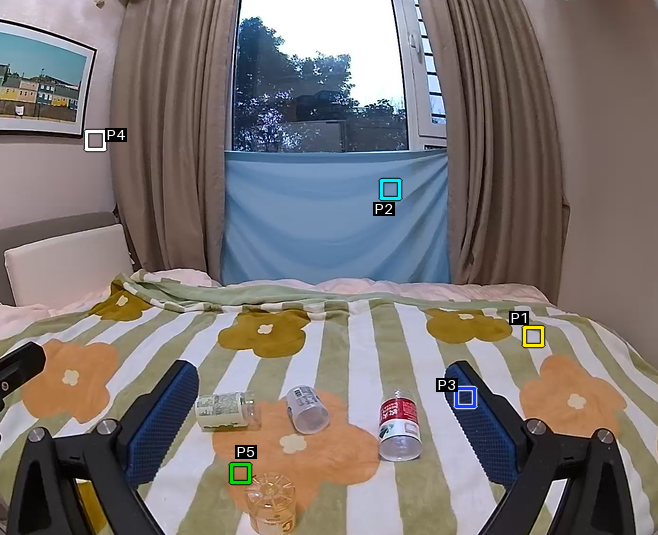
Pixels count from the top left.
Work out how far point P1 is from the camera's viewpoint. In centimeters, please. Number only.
58.2
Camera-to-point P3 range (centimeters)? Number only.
8.6
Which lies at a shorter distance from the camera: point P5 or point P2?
point P5
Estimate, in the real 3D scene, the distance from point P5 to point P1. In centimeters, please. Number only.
69.7
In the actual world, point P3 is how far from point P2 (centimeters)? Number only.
128.1
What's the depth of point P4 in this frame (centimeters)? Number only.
99.2
